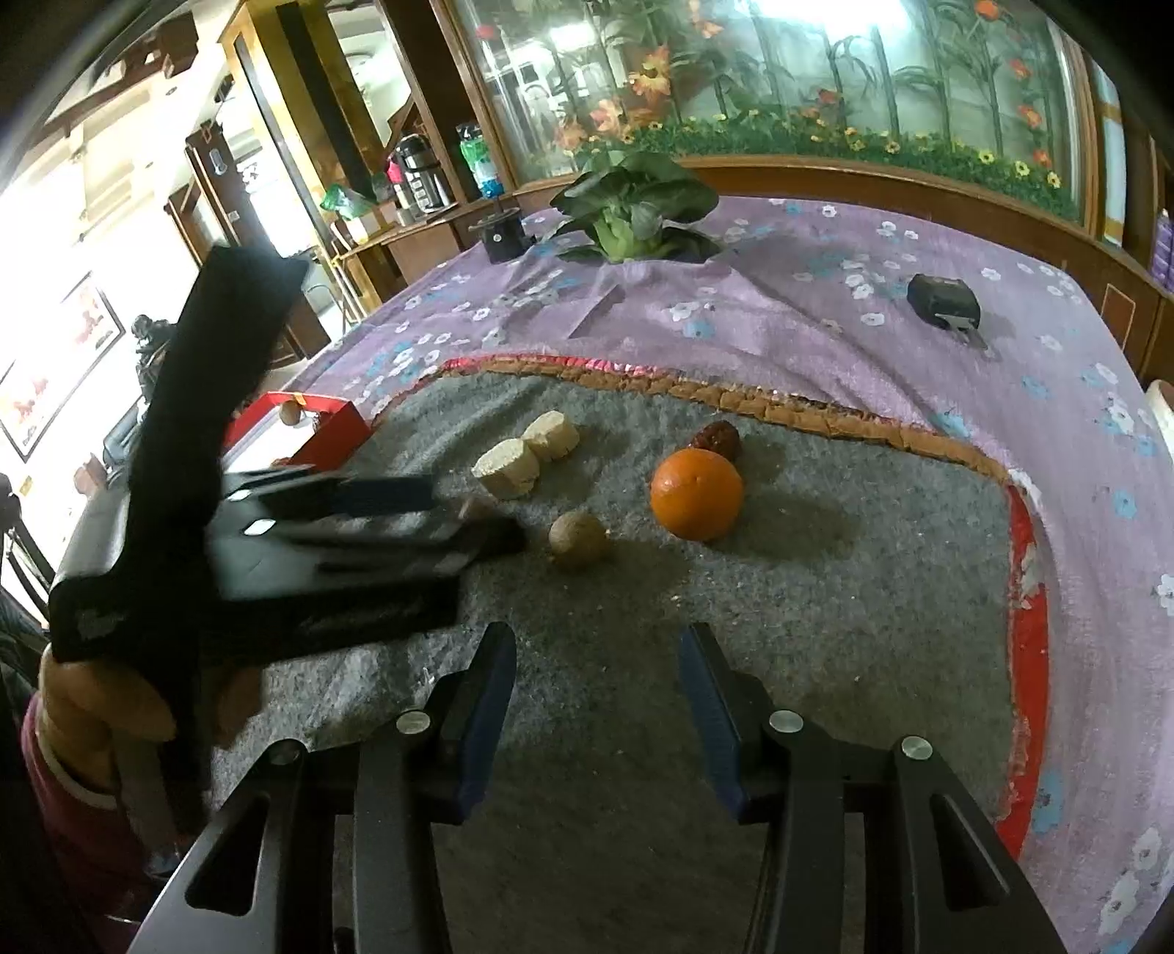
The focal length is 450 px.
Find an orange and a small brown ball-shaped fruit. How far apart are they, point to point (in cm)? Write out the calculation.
Orange: pixel (695, 492), depth ≈ 15.2 cm
Small brown ball-shaped fruit: pixel (580, 541), depth ≈ 16.6 cm
Offset in the image plane ≈ 4.3 cm
Depth offset = 16.6 − 15.2 = 1.4 cm
Distance = √(offset in the image plane² + depth offset²) = √(4.3² + 1.4²) = 4.5 cm
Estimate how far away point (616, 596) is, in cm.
16.6
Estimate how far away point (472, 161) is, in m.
1.134
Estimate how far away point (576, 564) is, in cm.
17.3
